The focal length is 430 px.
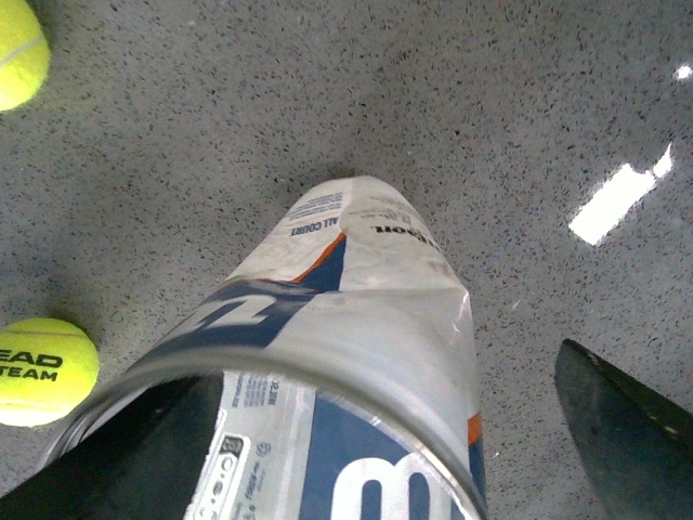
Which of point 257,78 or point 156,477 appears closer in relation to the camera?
point 156,477

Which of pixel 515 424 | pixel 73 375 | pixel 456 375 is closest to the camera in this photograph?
pixel 456 375

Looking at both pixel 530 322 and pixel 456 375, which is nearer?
pixel 456 375

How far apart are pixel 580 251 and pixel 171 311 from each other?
0.861 feet

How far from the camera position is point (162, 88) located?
9.54 inches

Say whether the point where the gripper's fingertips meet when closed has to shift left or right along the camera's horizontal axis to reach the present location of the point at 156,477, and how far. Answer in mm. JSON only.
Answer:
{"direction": "left", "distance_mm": 40}

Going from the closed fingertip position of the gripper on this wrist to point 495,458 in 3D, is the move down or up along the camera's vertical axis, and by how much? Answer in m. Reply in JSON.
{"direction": "down", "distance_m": 0.119}

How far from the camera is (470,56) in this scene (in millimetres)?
230

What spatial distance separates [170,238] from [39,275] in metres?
0.095

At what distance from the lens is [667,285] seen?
0.268 meters

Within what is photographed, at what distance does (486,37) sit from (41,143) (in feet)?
0.859

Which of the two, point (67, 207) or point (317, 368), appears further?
point (67, 207)

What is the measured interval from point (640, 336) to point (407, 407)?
0.893 feet

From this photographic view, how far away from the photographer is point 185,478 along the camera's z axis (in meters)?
0.083

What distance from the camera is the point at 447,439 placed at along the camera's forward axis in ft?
0.255

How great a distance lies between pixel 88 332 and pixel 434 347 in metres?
0.279

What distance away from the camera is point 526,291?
0.890 feet

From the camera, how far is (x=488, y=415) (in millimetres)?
301

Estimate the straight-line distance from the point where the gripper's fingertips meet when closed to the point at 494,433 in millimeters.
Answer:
246

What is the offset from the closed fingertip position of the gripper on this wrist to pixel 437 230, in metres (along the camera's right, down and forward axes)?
(0.047, -0.043, 0.159)

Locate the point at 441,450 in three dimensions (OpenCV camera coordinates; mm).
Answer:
(17, 32, 75)

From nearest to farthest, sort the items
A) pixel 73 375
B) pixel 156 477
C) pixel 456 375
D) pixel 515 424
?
1. pixel 156 477
2. pixel 456 375
3. pixel 73 375
4. pixel 515 424

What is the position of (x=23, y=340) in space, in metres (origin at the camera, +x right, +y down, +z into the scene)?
(-0.190, 0.044, 0.251)

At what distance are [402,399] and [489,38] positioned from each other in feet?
0.713

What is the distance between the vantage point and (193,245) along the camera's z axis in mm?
271

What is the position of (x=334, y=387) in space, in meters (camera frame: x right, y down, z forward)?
(-0.002, 0.021, 0.074)

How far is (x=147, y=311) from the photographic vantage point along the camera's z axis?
286mm
